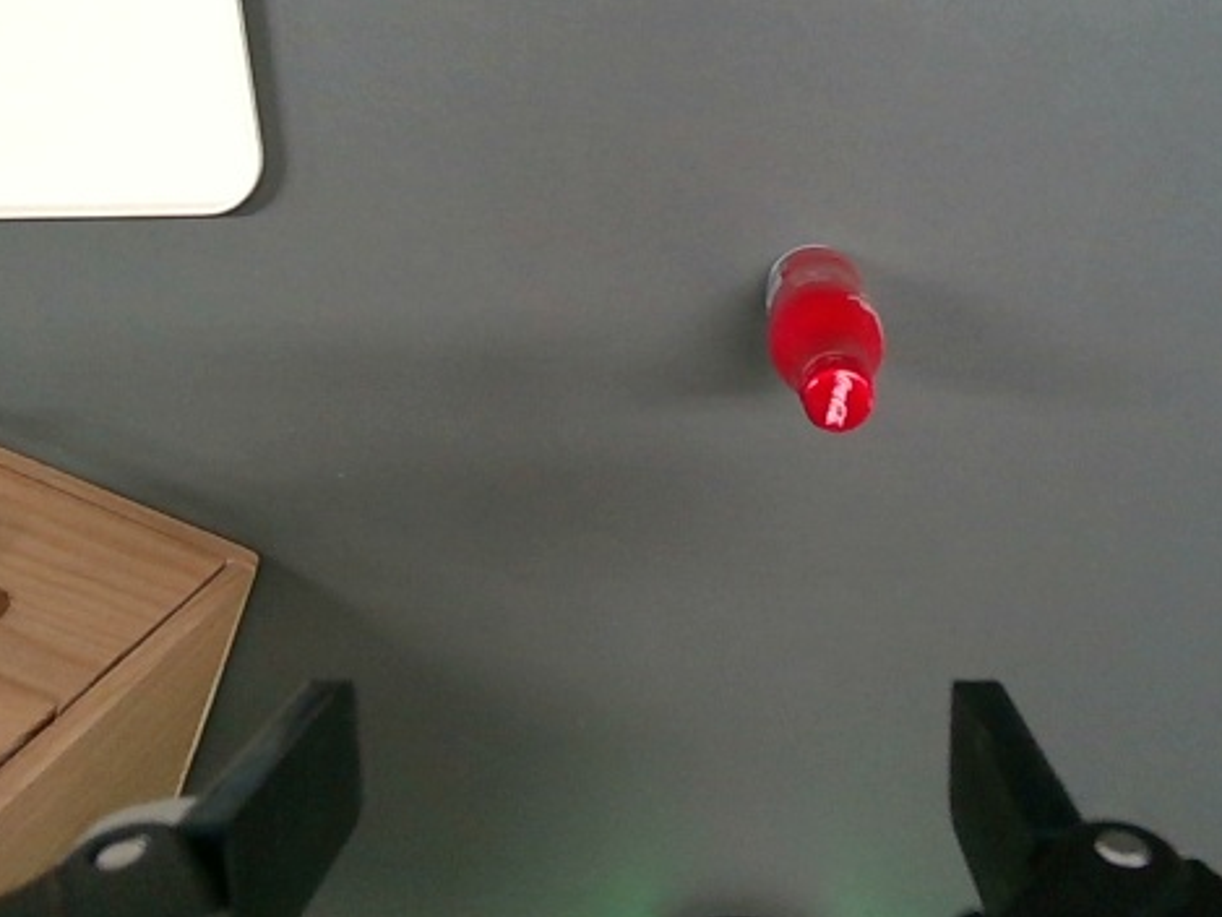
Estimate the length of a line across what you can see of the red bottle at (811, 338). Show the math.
True span ≈ 5.2 cm
Endpoints: (766, 341), (883, 335)
Span in the image = √((883 − 766)² + (341 − 335)²) = 117 px
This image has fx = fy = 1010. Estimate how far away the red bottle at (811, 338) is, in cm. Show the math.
Distance = focal length × true span ÷ span in the image = 1010 × 5.2 ÷ 117 = 44.9 cm
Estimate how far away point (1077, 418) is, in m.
0.586
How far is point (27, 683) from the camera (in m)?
0.468
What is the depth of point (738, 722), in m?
0.654
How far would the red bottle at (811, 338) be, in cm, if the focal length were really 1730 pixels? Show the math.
Distance = focal length × true span ÷ span in the image = 1730 × 5.2 ÷ 117 = 76.9 cm
